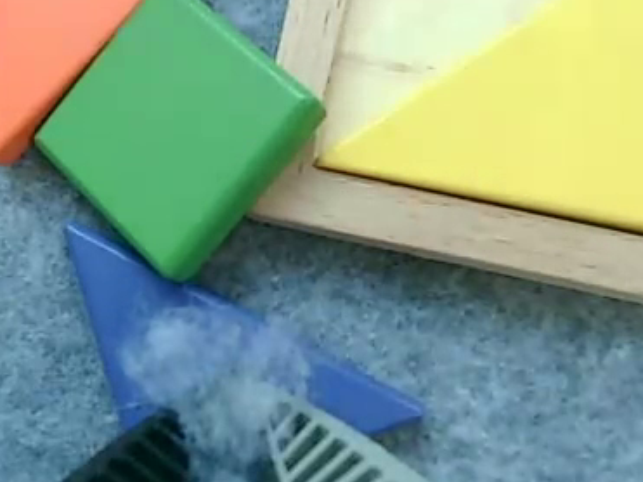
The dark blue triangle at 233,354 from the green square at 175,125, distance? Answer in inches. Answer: 1.4 in.
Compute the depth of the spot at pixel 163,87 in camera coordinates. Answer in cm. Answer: 12.1 cm.
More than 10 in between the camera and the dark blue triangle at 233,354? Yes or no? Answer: No.
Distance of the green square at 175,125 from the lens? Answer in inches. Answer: 4.7 in.
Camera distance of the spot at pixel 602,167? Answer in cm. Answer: 12.5 cm.
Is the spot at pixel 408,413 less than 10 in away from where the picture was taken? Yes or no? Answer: Yes.
